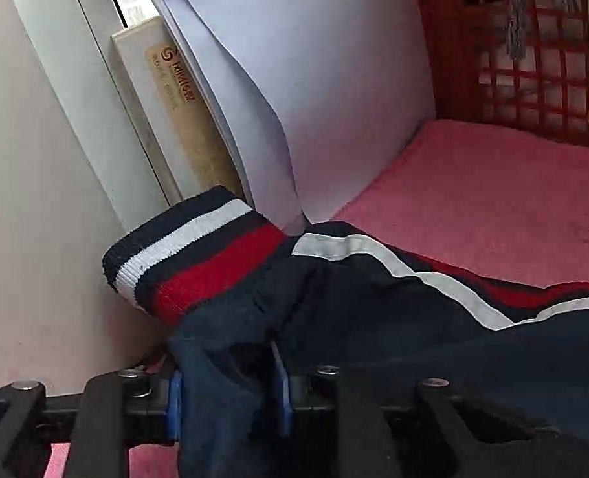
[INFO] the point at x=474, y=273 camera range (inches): 7.2
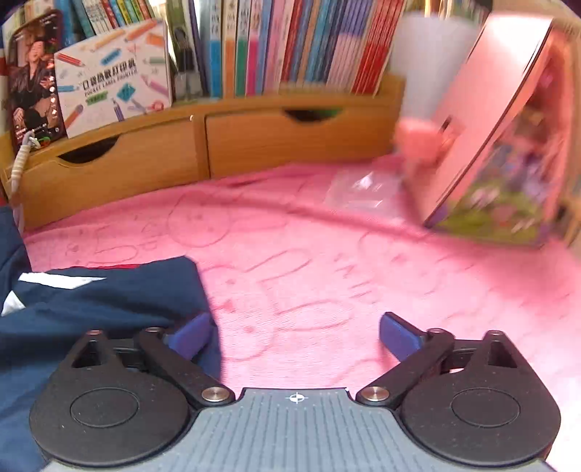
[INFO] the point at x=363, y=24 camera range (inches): 9.5
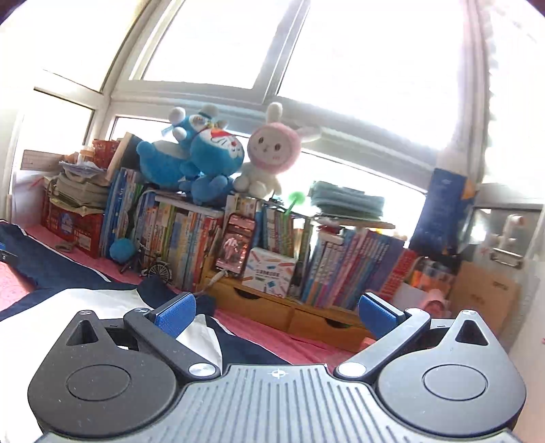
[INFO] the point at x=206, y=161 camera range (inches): 24.9
